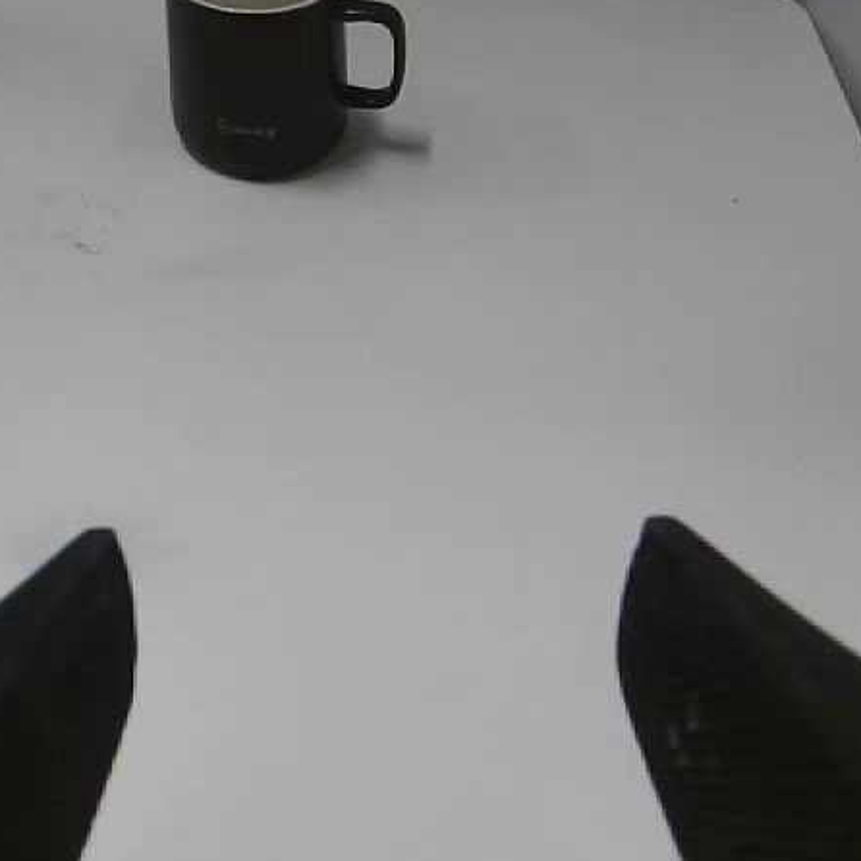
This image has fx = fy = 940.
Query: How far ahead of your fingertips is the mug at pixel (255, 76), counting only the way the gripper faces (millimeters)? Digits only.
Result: 357
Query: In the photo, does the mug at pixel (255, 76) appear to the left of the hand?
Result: Yes.
